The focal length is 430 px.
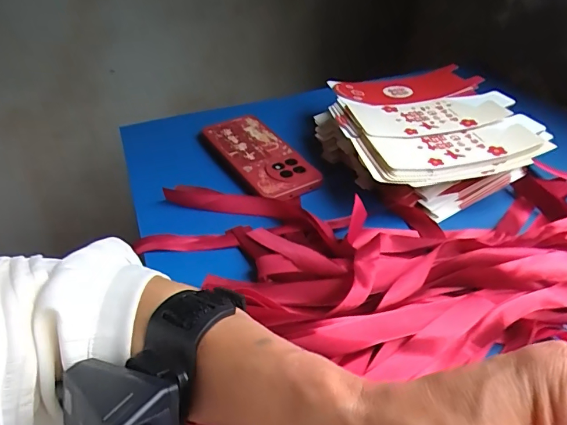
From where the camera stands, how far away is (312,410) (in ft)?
0.522

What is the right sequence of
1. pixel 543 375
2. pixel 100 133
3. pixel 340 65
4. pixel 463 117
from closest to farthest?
pixel 543 375 → pixel 463 117 → pixel 100 133 → pixel 340 65

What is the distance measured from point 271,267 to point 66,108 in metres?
0.586

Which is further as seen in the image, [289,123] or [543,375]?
[289,123]

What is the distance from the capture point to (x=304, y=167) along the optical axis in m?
0.464

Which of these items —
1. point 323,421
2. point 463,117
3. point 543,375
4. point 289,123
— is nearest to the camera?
point 543,375

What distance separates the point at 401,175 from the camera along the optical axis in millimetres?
394

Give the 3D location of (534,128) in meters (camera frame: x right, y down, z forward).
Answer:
(0.262, -0.088, 0.447)

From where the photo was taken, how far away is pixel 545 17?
0.680 metres

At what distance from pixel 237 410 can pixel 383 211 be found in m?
0.279

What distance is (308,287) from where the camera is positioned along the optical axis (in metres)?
0.335

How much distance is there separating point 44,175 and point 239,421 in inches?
30.75

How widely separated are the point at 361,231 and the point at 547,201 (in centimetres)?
20.6

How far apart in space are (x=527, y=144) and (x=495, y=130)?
0.036 metres

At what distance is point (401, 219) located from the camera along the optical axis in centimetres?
42.4

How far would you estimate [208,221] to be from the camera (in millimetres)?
435

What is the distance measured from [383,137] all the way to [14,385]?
0.364m

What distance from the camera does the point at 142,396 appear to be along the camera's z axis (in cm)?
17.9

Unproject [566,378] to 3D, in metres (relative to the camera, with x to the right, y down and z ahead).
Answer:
(0.086, 0.050, 0.130)

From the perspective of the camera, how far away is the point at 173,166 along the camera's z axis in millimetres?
573

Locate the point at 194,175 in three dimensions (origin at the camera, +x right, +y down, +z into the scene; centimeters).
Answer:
(-11.9, -4.9, 57.4)

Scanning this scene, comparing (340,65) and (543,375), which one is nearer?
(543,375)

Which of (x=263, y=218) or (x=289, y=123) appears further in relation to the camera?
(x=289, y=123)
